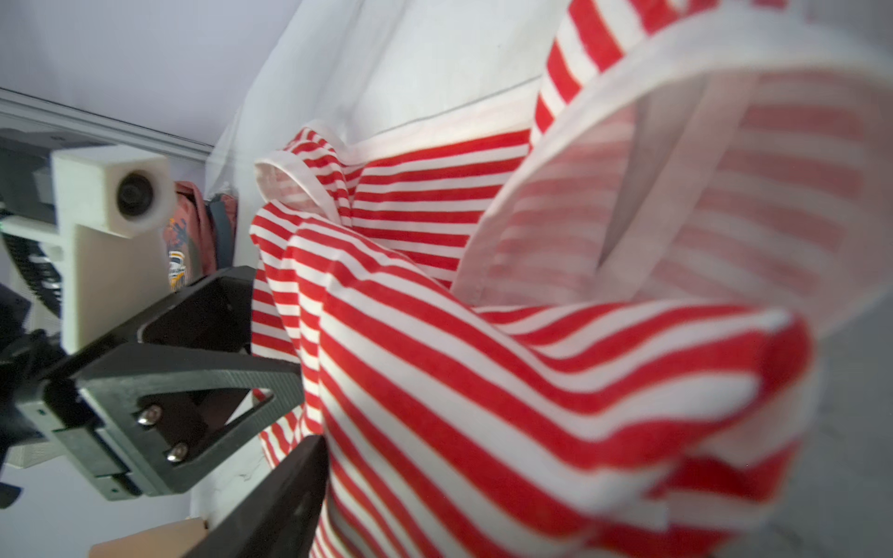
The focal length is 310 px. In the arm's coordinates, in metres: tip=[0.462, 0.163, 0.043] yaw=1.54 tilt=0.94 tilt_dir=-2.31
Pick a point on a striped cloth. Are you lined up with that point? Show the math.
Striped cloth: pixel (596, 266)
Spot straight below the gripper: (437, 449)
Gap right in the picture: about 0.038 m
Gap up in the picture: about 0.051 m
Picture right, in the arm's axes = (cos(yaw), sin(yaw)) = (cos(1.54), sin(1.54)) = (0.031, 1.000)
Picture up, in the arm's axes = (-sin(yaw), cos(yaw)) = (-1.000, 0.031)
Move = gap right * picture right + gap up * picture up = 0.038 * (0.031, 1.000) + 0.051 * (-1.000, 0.031) = (-0.050, 0.040) m
New position = tip + move = (0.462, 0.163) + (-0.050, 0.040) = (0.412, 0.203) m
Distance to move = sqrt((-0.050)^2 + 0.040^2) = 0.064 m
Lined up (within 0.02 m)? 0.064 >= 0.02, so no
